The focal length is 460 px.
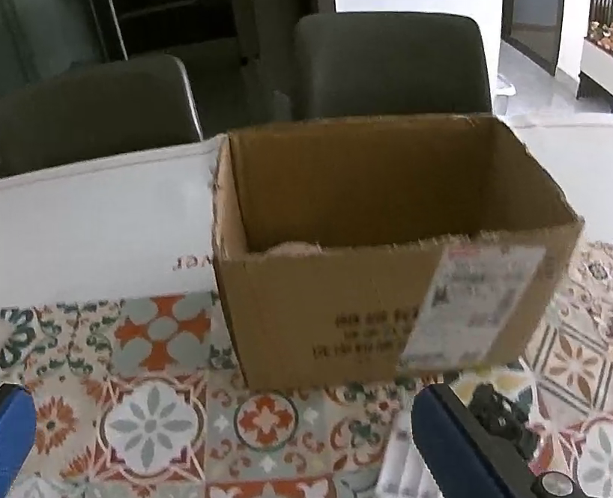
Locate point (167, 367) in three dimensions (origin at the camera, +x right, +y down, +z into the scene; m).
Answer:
(-0.118, 0.103, 0.377)

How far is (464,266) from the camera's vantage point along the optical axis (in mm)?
265

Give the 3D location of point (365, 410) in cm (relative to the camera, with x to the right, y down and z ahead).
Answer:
(4.9, 12.4, 34.3)

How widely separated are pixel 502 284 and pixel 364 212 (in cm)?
16.4

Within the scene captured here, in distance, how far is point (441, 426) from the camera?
9.7 cm

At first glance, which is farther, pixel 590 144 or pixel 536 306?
pixel 590 144

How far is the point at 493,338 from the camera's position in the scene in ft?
1.068

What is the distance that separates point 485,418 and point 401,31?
70.4 cm

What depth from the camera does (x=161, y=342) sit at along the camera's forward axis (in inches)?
15.59

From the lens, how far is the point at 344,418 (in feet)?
1.110

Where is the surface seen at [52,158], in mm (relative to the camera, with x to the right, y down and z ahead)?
(-424, -158, 683)

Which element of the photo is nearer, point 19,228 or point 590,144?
point 19,228

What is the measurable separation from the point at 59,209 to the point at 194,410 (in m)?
0.376

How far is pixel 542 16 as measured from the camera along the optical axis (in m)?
3.018

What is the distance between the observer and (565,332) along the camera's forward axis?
38.3 cm

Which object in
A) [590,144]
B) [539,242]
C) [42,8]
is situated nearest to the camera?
[539,242]

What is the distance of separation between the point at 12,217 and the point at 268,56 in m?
1.274

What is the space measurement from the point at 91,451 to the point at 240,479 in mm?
125

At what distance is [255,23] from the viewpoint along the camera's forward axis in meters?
1.537

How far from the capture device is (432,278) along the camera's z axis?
10.62 inches

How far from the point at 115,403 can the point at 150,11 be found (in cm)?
317.1

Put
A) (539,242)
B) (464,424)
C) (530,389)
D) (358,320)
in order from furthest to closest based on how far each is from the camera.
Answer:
(530,389) > (358,320) > (539,242) > (464,424)

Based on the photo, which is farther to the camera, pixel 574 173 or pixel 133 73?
pixel 133 73
